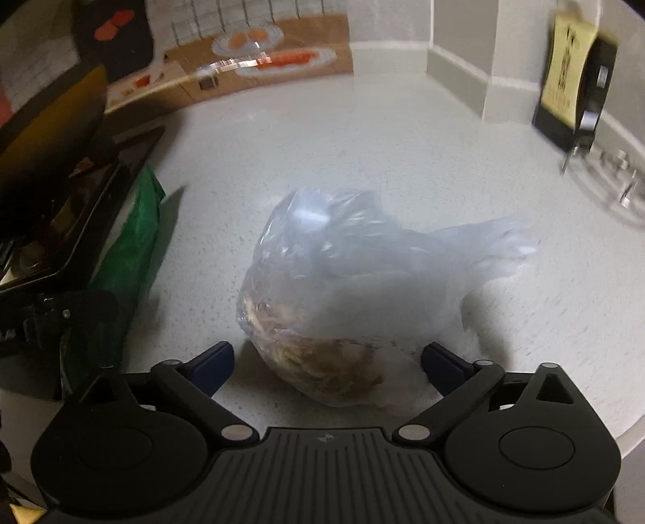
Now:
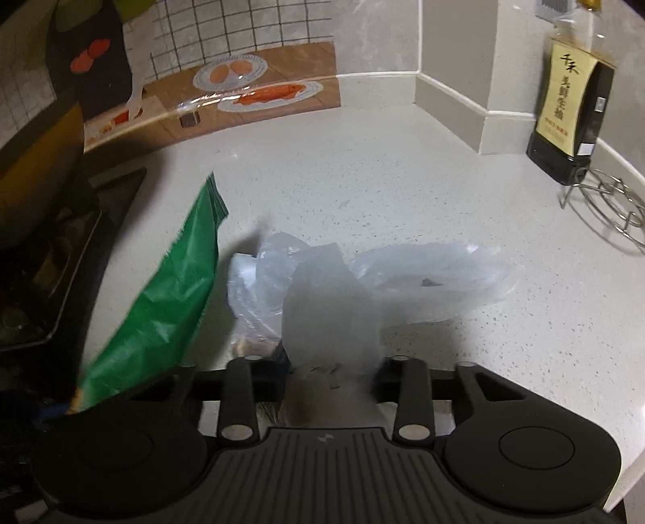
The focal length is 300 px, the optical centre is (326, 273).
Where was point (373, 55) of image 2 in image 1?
[385, 26]
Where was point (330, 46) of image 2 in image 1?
[343, 17]
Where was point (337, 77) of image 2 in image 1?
[350, 45]
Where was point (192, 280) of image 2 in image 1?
moved
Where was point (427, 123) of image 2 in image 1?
[436, 90]
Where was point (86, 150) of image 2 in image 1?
[107, 111]
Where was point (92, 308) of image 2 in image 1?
[105, 243]
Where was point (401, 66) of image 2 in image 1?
[413, 36]
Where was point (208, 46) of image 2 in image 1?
[227, 15]
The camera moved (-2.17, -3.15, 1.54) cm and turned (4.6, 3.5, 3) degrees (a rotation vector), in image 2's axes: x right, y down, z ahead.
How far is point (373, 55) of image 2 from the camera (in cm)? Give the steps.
Same point in image 1: (385, 26)
Lens distortion: too large to triangulate
Depth by eye ≈ 39.2 cm
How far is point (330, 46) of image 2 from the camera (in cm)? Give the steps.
Same point in image 1: (343, 17)
Lens distortion: too large to triangulate
Depth by eye ≈ 37.0 cm
